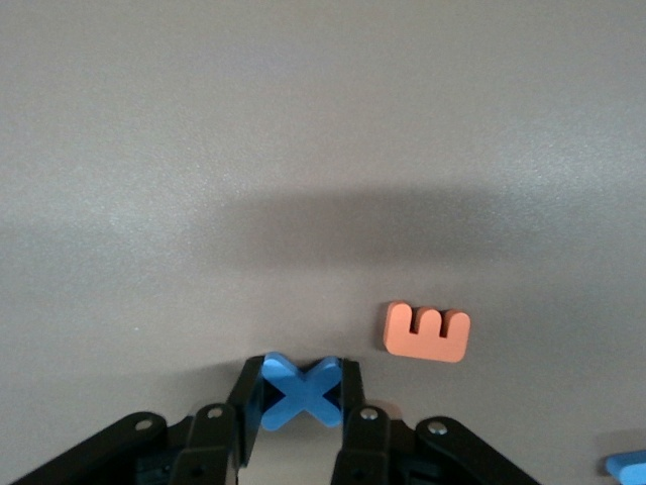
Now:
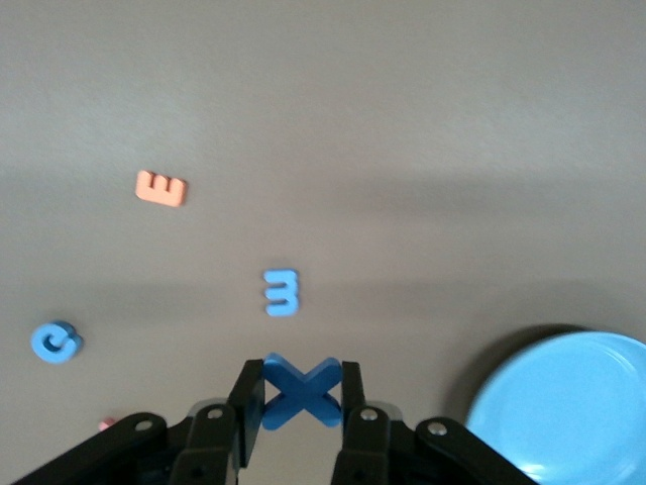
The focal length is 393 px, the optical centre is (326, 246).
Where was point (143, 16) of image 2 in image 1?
[393, 31]
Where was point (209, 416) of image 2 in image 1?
on the gripper
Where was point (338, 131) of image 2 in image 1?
out of view
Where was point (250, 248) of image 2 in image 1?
[577, 419]
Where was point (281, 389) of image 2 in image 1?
moved
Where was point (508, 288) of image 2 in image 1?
out of view
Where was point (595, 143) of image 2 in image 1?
out of view
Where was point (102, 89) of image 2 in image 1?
[319, 163]
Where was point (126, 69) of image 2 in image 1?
[362, 124]
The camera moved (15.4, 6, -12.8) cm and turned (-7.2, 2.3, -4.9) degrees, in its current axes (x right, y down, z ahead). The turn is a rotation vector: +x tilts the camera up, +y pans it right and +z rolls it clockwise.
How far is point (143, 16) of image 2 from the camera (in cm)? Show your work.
Match in image 1: (393, 31)
Lens distortion: small
Corrected for the turn = (393, 31) rotated by (7.2, -2.3, 4.9) degrees = (403, -30)
Parallax in x = 403 - 143 = 260 px
Pixels from centre = 403 - 326 = 77 px
Depth = (focal length * move right - pixels from centre * move ahead) / parallax = (393 * 15.4 - 77 * (-12.8)) / 260 = (6052.2 - (-985.6)) / 260 = 7037.8 / 260 = 27.1 cm
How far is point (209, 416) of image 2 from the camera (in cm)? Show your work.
Match in image 1: it moves with the camera, so can't triangulate
Depth ~ 11.5 cm
